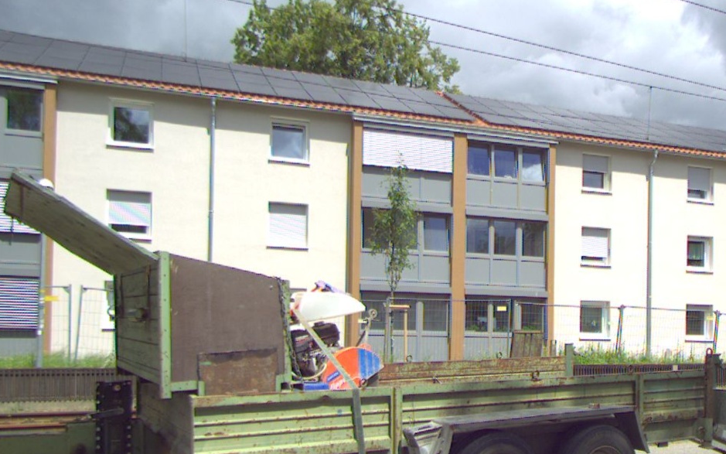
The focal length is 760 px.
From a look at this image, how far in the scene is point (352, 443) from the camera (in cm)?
490

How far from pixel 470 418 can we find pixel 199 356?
1825 mm

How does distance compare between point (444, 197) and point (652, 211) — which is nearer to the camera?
point (444, 197)

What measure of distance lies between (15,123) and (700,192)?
79.8 feet

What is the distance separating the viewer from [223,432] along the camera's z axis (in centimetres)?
460

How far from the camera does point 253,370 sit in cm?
472

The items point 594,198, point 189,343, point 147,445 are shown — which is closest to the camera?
point 189,343

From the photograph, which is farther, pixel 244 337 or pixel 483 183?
pixel 483 183

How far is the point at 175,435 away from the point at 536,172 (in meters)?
23.9

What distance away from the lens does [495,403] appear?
5432 mm

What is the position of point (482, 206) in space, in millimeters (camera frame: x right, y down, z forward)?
(4123, -683, 26004)

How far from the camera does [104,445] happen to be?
4.98 m

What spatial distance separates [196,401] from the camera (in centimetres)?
451

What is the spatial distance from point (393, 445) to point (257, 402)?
0.96 metres

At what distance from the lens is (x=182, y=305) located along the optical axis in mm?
4617

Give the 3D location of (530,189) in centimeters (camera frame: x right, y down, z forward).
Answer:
(592, -125, 2671)

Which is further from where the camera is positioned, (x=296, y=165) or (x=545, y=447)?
(x=296, y=165)

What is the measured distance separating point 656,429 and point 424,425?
2.36m

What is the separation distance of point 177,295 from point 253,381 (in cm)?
69

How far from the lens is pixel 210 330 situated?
467 cm

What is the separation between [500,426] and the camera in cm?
544

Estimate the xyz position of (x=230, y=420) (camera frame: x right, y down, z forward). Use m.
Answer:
(-0.80, 1.12, 4.61)

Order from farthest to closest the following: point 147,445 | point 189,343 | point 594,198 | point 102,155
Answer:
point 594,198 > point 102,155 > point 147,445 > point 189,343
